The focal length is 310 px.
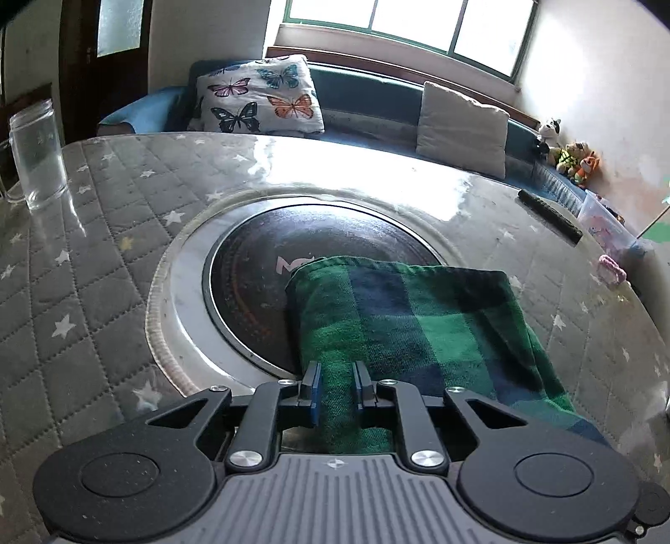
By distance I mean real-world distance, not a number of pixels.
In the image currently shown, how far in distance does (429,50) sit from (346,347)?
2.76 m

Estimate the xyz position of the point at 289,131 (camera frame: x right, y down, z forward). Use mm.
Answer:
(-232, -791, 1350)

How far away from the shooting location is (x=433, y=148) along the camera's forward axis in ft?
5.21

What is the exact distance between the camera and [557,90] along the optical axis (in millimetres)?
1492

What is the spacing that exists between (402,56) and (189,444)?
104.65 inches

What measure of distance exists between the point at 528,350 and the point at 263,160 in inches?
16.25

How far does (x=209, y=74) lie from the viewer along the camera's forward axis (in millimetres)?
1237

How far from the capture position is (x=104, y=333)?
7.27 inches

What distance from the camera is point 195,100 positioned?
1.32 metres

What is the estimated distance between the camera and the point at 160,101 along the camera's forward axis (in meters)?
1.15

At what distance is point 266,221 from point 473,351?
23.7 cm

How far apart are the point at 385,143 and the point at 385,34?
124.0 centimetres

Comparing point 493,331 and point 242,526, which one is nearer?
point 242,526

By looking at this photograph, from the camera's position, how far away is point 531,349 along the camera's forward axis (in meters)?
0.19

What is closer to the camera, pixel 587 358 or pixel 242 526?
pixel 242 526

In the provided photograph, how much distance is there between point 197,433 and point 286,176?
1.243 feet

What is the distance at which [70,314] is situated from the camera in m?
0.18

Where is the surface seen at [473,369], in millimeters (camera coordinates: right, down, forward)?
(88, 49, 184)

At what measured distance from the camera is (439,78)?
72.32 inches

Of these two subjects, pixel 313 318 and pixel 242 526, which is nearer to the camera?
pixel 242 526

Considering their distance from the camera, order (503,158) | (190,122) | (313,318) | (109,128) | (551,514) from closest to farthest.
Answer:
(551,514), (313,318), (109,128), (190,122), (503,158)

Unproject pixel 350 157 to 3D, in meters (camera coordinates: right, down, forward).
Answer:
(0.022, -0.226, 0.479)

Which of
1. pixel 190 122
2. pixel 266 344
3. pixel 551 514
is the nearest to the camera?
pixel 551 514
